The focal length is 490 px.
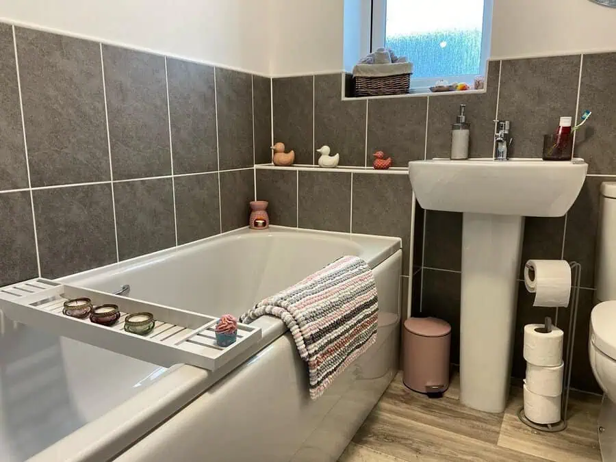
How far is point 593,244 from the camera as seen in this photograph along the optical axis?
5.77 ft

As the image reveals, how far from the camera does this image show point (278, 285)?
2045 millimetres

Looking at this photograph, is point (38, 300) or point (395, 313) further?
point (395, 313)

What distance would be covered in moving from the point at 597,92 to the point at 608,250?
0.55 metres

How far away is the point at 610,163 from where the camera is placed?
5.52 feet

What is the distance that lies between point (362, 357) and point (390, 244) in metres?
0.49

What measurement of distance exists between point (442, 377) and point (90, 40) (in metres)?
1.65

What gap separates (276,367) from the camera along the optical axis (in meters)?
1.01

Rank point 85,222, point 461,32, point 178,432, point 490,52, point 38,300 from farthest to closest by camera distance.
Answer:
point 461,32 > point 490,52 > point 85,222 > point 38,300 > point 178,432

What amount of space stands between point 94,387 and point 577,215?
1691mm

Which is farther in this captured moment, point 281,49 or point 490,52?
point 281,49

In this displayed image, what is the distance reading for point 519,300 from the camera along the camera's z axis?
6.28 feet

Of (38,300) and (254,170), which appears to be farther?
(254,170)

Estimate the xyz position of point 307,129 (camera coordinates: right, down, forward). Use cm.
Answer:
(0, -46, 221)

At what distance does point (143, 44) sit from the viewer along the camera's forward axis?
1599 mm

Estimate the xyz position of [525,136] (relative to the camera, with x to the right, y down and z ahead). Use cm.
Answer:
(80, -35, 180)

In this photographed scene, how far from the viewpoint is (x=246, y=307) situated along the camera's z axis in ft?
6.67

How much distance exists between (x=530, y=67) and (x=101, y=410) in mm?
1797

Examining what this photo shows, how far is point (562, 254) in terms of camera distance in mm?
1810

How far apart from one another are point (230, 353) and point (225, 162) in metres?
1.26

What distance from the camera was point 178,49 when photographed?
5.72 ft

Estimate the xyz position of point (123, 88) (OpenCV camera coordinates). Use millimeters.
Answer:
(-582, -449, 1534)

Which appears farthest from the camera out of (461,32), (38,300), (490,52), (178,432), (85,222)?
(461,32)
